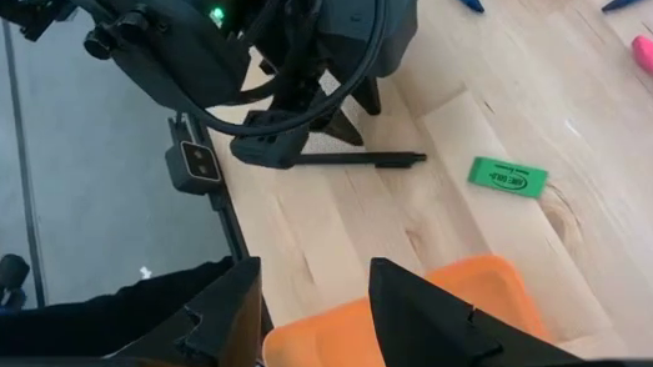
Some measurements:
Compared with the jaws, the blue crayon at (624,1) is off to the right.
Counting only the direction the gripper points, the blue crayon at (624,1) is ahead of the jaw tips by twenty centimetres.
